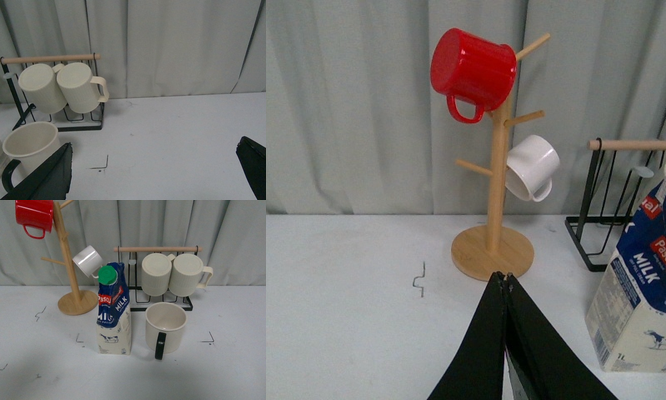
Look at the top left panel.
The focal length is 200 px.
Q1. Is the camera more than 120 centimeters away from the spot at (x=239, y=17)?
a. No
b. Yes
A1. a

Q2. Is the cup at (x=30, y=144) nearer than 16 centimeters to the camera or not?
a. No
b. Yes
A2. a

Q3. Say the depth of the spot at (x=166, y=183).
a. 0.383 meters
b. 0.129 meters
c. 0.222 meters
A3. a

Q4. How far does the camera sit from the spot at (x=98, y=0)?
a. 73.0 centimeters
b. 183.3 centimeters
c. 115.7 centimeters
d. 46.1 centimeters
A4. d

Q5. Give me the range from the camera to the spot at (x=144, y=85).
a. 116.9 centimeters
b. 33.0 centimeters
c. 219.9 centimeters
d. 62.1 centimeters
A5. d

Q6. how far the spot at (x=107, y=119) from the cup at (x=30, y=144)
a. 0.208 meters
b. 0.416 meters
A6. a

